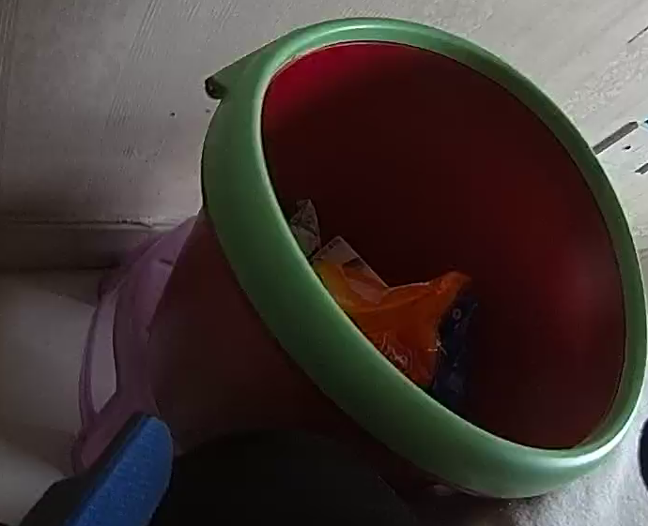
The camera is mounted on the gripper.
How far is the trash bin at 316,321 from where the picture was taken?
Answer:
~17.3 cm
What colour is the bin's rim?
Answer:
The bin's rim is green.
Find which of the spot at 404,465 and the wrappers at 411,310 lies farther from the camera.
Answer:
The wrappers at 411,310
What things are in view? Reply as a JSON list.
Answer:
["bin", "orange wrapper", "dark blue wrapper", "clear wrapper", "purple object", "blue-padded gripper finger"]
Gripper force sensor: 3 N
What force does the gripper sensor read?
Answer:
3 N
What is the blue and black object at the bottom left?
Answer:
It looks like a finger of the gripper.
